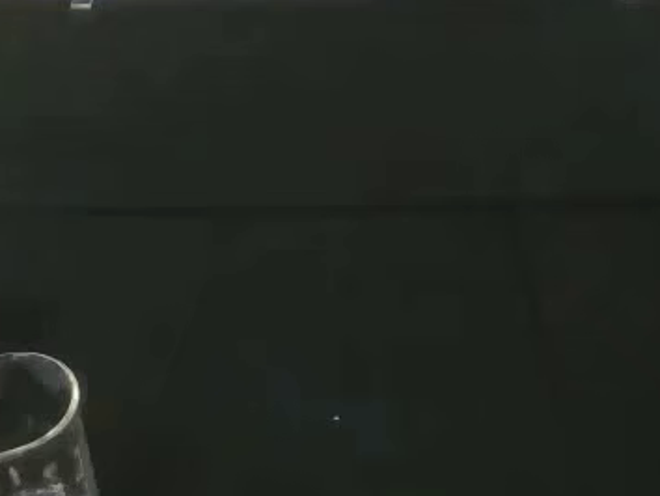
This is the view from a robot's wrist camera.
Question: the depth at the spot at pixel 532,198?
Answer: 80.4 centimetres

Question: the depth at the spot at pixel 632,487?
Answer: 61.7 centimetres

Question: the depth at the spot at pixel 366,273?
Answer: 74.4 centimetres

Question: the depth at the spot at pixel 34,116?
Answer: 87.8 centimetres

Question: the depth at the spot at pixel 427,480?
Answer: 62.0 centimetres

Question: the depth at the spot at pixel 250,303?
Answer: 72.3 centimetres

